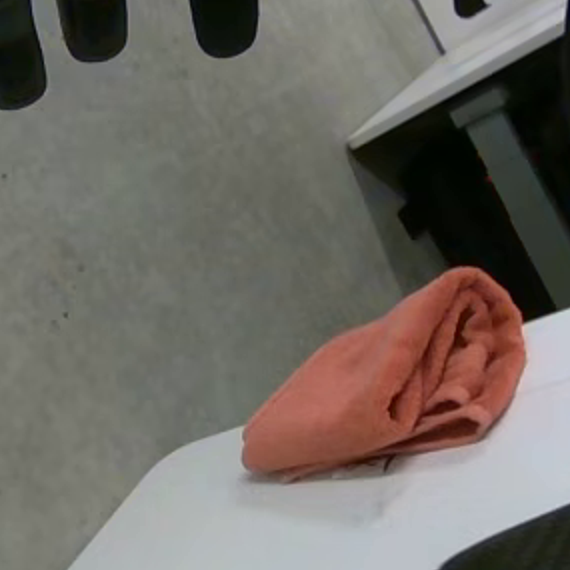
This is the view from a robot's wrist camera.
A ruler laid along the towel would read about 25.5 cm.
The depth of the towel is 59.9 cm.
